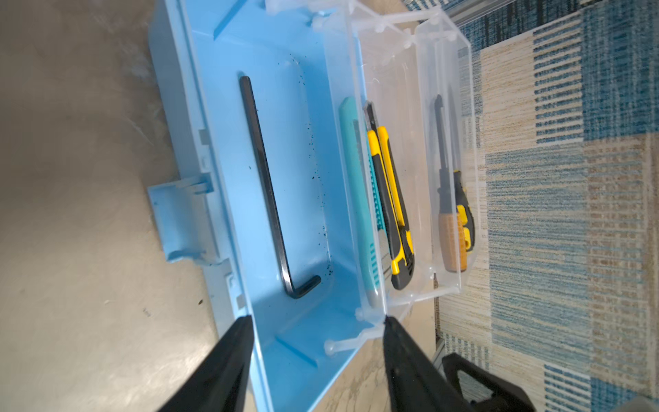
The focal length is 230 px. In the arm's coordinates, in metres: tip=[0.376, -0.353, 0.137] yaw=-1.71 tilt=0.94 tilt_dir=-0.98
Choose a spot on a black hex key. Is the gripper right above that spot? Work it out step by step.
Black hex key: pixel (265, 185)
Spot straight below the gripper: (203, 283)
Offset right in the picture: about 0.048 m
Offset up in the picture: about 0.074 m
Picture right, in the arm's axes = (cos(yaw), sin(yaw)) = (cos(-1.71), sin(-1.71)) = (-0.139, -0.990)
Picture up, in the arm's axes = (-sin(yaw), cos(yaw)) = (0.990, -0.139)
Move = offset right * picture right + offset up * picture up = 0.048 * (-0.139, -0.990) + 0.074 * (0.990, -0.139) = (0.067, -0.058) m
Goal = tip + move = (0.376, -0.353) + (0.067, -0.058) = (0.443, -0.411) m
Distance to move = sqrt(0.067^2 + (-0.058)^2) = 0.089 m
Lined up (within 0.02 m)? 0.089 >= 0.02, so no
